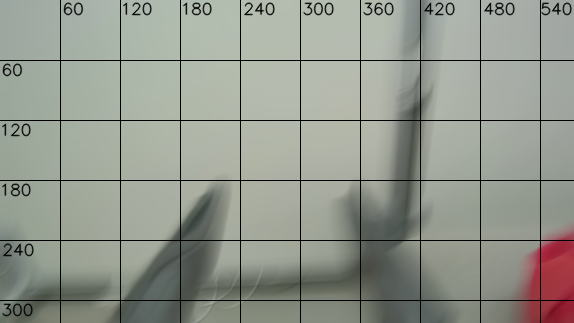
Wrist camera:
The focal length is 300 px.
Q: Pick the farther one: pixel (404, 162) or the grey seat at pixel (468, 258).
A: Pixel (404, 162) sits farther back.
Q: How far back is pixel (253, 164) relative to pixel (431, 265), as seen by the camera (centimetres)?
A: Pixel (253, 164) is 30.8 centimeters farther back.
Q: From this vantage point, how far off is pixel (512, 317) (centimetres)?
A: I'd estimate 26.7 centimeters.
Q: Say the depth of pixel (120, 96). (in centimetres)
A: Somewhere near 63.2 centimeters.
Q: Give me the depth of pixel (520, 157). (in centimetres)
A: It's 67.2 centimeters away.
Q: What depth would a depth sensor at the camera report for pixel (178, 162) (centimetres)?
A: Maybe 67.8 centimeters.
